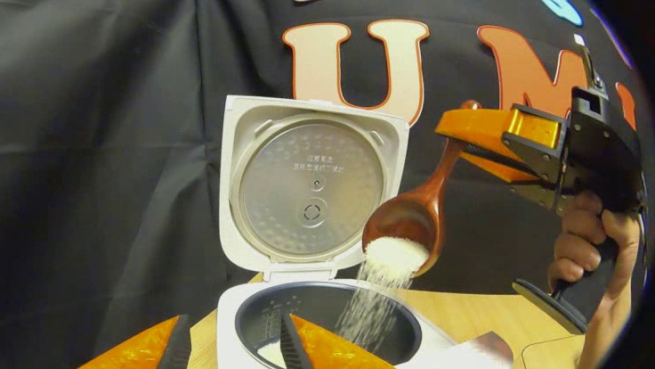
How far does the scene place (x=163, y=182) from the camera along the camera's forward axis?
57.6 centimetres

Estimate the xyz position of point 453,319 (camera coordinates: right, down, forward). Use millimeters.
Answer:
(301, 310, 514)

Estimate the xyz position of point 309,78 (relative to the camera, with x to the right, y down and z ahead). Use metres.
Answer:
(-0.027, -0.266, 0.601)

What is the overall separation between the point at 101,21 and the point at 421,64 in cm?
69.5

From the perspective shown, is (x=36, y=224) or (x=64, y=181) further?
(x=64, y=181)

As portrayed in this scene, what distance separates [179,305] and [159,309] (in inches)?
2.28

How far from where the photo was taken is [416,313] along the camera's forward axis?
30.0 centimetres

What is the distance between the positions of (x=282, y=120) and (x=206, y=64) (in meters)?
0.552

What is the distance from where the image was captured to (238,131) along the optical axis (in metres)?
0.287

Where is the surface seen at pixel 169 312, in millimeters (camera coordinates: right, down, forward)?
(-365, 364, 555)

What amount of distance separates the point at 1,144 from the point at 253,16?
704mm

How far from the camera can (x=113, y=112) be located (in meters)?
0.454

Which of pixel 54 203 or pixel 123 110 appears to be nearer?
pixel 54 203

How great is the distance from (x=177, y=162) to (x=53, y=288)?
44.0 cm

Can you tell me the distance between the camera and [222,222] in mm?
308

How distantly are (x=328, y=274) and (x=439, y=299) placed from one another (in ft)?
1.230

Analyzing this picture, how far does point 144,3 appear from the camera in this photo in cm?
49.4

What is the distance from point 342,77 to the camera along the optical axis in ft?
1.896

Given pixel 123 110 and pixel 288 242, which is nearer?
pixel 288 242

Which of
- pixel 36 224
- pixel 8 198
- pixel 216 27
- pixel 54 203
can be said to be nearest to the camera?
pixel 8 198

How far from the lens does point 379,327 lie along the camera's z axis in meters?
0.322

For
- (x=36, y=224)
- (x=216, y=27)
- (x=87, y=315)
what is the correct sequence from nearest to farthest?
(x=36, y=224)
(x=87, y=315)
(x=216, y=27)

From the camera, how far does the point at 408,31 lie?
1.652 feet
